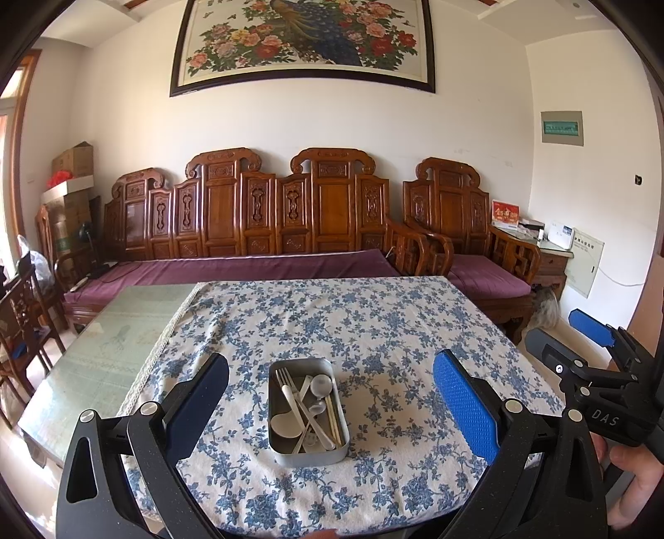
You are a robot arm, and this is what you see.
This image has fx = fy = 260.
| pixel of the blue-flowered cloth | (373, 331) |
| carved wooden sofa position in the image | (248, 231) |
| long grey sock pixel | not in frame |
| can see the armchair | yes |
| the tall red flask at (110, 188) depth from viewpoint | no tall red flask visible |
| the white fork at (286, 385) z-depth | 16.7 in |
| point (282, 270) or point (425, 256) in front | point (425, 256) |
